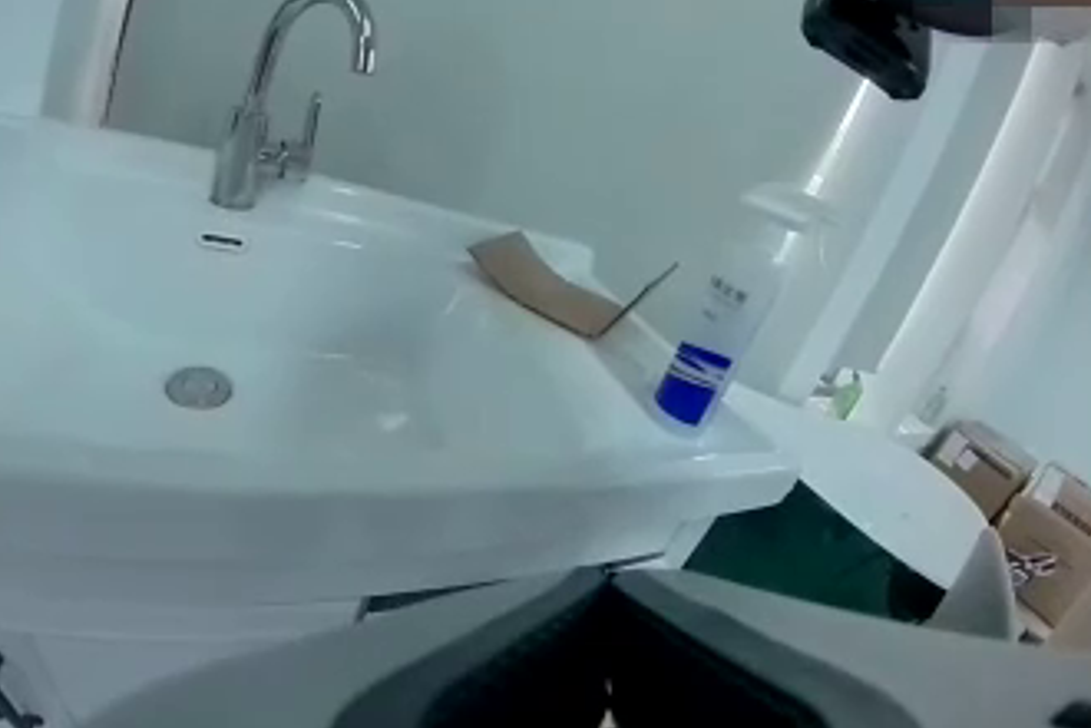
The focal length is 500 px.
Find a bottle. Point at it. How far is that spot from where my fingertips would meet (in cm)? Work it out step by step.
Where the fingertips would meet: pixel (636, 560), depth ~ 11.0 cm
Bottle: pixel (748, 279), depth ~ 41.9 cm
Forward = object depth - fingertip depth = 41.9 - 11.0 = 30.9 cm
Right of the fingertips ~ 11.8 cm
Down from the fingertips ~ -9.8 cm
Distance = sqrt(forward**2 + right**2 + down**2) = sqrt(30.9**2 + 11.8**2 + (-9.8)**2) = 34.5 cm
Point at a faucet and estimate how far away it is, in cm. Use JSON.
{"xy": [249, 157], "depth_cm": 46.2}
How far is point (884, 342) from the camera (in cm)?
205.3
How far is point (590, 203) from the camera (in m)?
1.014
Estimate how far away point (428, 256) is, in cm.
61.0
